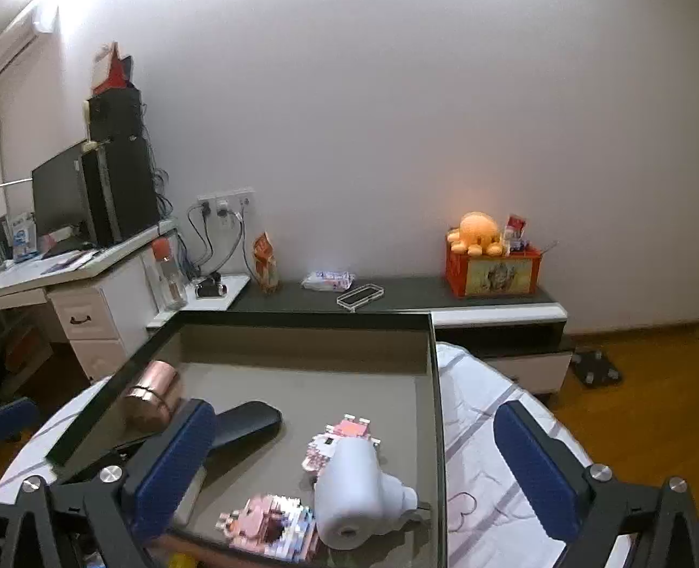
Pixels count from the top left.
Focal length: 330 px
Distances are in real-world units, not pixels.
- measured distance point [496, 365] to point [326, 146]: 954 mm
- distance from camera to point [606, 269]: 1237 mm
- point [121, 79] depth: 832 mm
- estimated 3D distance, point [136, 396] to point [516, 161]: 1324 mm
- distant one of point [388, 267], point [496, 365]: point [388, 267]
- depth at point [326, 146]: 1125 mm
- closer: point [516, 161] or point [136, 396]: point [136, 396]
- point-to-point distance point [121, 79]–point [388, 267]: 1303 mm
